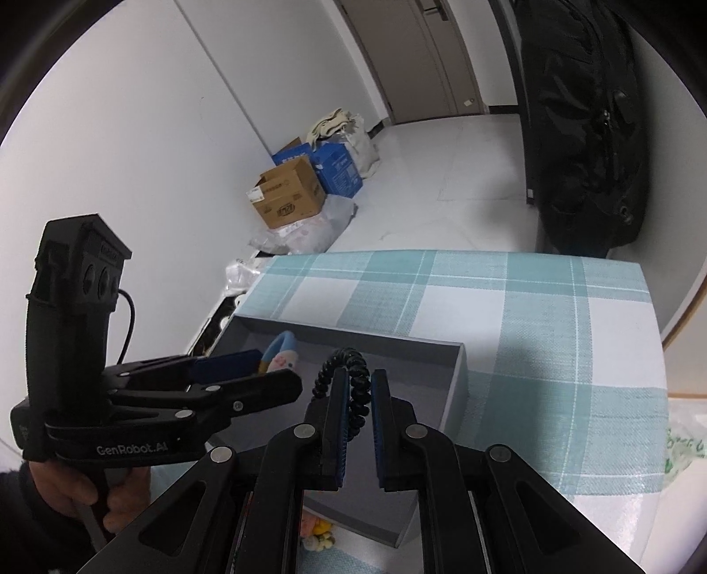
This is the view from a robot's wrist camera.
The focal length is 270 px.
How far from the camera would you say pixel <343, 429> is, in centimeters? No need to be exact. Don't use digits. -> Eight centimetres.
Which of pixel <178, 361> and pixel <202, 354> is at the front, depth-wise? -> Pixel <178, 361>.
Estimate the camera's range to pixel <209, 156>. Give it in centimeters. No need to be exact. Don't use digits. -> Eighty-nine centimetres.
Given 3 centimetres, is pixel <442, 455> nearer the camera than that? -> No.
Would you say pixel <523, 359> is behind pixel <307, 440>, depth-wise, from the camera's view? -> Yes.
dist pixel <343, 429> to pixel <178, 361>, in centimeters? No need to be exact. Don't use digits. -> Fourteen centimetres.
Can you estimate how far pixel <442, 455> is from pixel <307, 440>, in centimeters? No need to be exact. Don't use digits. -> Four centimetres.
